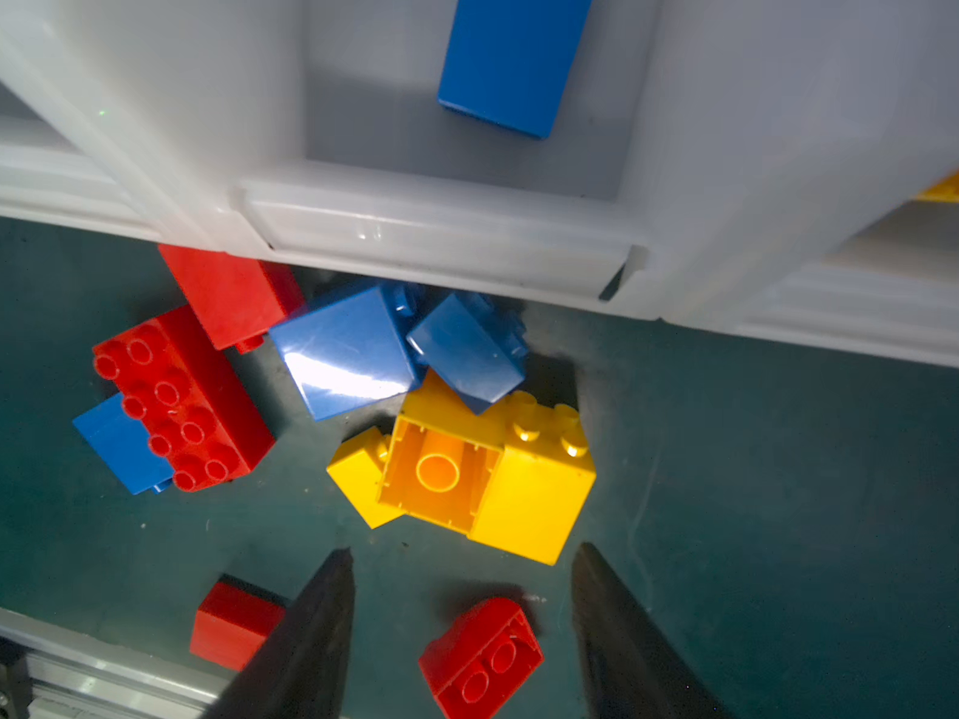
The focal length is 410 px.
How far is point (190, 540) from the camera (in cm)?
20.3
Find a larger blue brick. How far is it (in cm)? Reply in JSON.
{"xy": [348, 360], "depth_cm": 12.5}
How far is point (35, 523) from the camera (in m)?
0.211
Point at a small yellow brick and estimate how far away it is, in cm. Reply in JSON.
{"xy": [361, 472], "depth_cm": 15.9}
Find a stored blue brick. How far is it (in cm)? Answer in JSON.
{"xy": [512, 62], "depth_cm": 10.4}
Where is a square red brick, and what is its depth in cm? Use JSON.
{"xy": [228, 296], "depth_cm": 14.0}
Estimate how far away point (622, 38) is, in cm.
11.3
